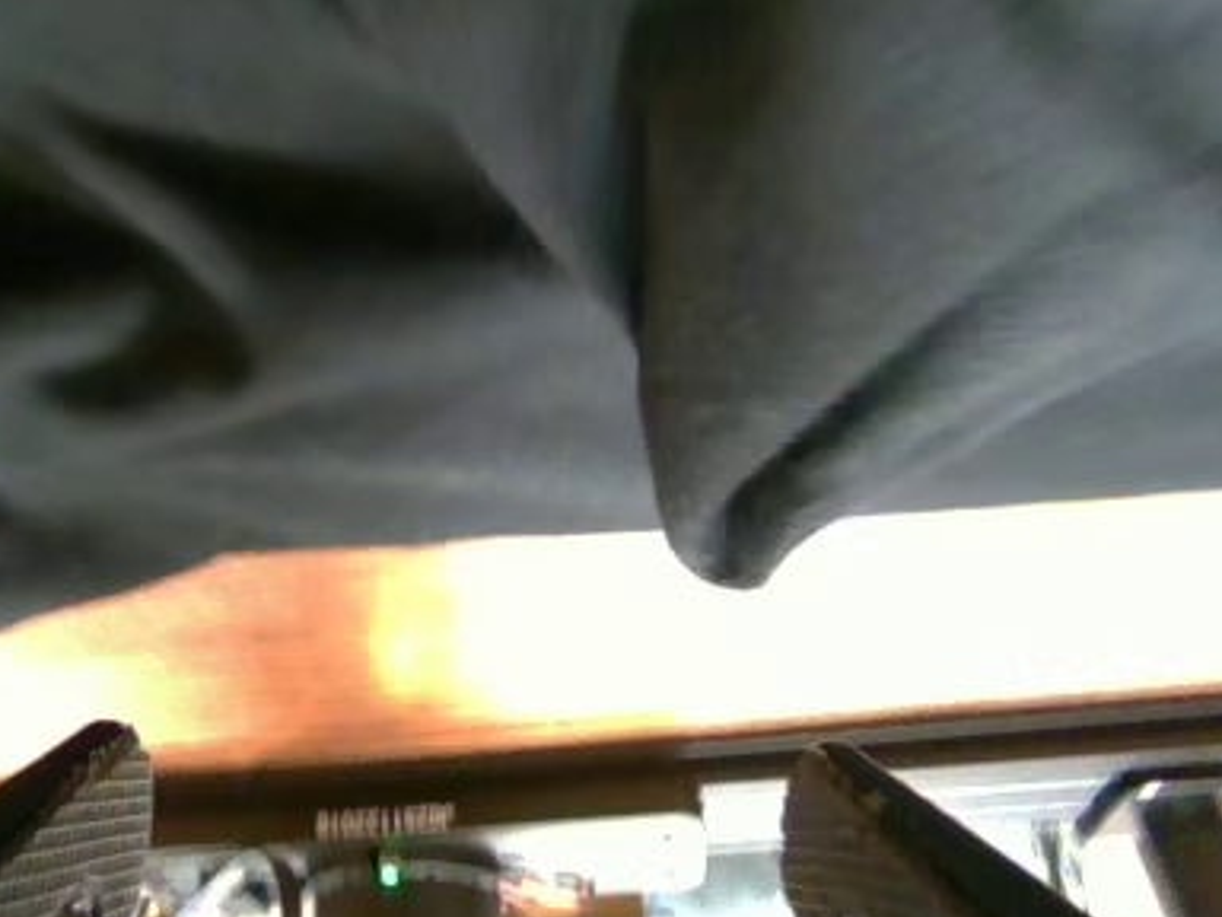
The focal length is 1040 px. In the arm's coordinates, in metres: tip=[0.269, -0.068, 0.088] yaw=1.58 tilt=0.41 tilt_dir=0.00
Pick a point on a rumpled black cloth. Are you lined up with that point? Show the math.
Rumpled black cloth: pixel (504, 189)
Spot straight below the gripper: (474, 153)
Offset right in the image ~ 0.005 m
Offset up in the image ~ -0.008 m
Image right, in the arm's axes = (cos(yaw), sin(yaw)) = (cos(1.58), sin(1.58)) = (-0.009, 1.000)
Image up, in the arm's axes = (-sin(yaw), cos(yaw)) = (-1.000, -0.009)
Move = offset right * image right + offset up * image up = 0.005 * (-0.009, 1.000) + (-0.008) * (-1.000, -0.009) = (0.008, 0.005) m
New position = tip + move = (0.269, -0.068) + (0.008, 0.005) = (0.277, -0.063) m
Length of the move = sqrt(0.008**2 + 0.005**2) = 0.009 m
Lined up (within 0.02 m)? 0.009 < 0.02, so yes
